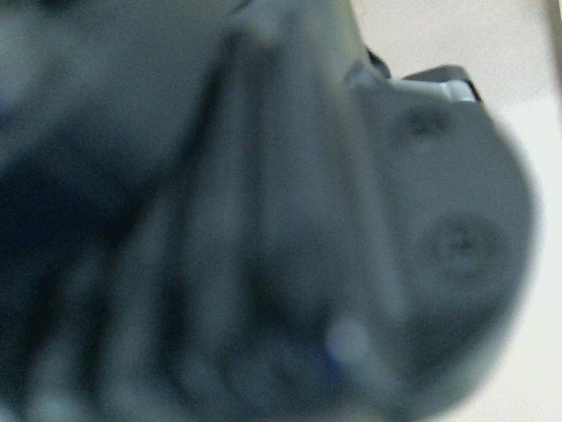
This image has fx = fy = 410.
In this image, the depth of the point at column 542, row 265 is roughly 32.4 cm.
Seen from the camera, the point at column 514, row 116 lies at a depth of 30.2 cm.
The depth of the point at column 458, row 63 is 29.9 cm.
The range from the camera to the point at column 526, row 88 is 29.7 cm.
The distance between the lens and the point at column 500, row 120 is 30.4 cm.
